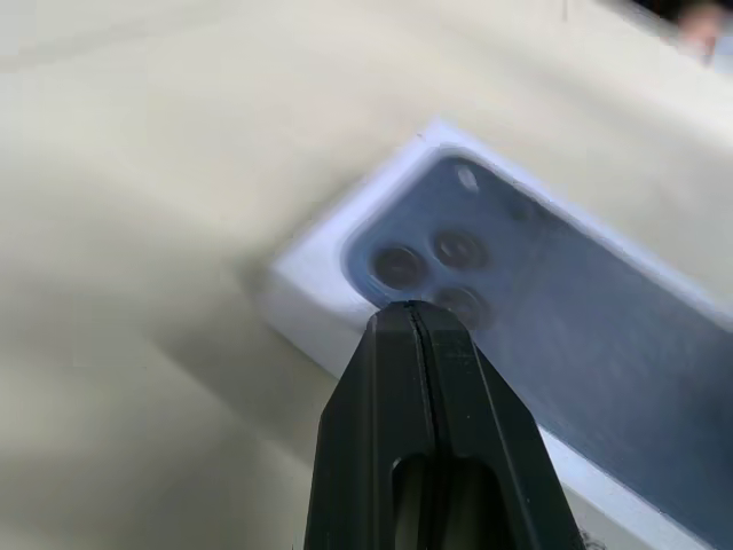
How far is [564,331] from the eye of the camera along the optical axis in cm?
11.8

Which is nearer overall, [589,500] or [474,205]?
[589,500]

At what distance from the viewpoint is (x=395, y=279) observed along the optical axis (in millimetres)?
113

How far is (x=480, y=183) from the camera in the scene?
14.0 centimetres

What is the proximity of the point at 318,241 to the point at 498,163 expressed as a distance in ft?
0.23

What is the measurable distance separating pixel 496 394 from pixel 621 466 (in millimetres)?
58

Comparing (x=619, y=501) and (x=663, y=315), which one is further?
(x=663, y=315)

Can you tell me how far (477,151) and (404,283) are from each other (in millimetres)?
60

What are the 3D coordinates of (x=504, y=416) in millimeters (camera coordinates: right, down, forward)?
(20, 20, 63)

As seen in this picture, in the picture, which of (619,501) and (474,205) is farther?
(474,205)

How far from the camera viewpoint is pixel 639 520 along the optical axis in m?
0.10

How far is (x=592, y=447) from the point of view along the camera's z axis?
10.1 cm

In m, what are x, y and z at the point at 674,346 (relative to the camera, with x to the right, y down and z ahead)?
(0.087, 0.020, 0.126)

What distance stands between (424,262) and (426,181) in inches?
1.15

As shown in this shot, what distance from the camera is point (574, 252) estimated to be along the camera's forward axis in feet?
0.44

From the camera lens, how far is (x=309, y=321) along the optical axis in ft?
0.35

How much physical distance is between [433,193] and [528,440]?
0.09 m

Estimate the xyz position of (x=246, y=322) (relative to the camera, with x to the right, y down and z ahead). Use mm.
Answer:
(-30, 11, 113)

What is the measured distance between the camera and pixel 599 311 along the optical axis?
0.12 m

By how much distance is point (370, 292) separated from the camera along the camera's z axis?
10.9cm
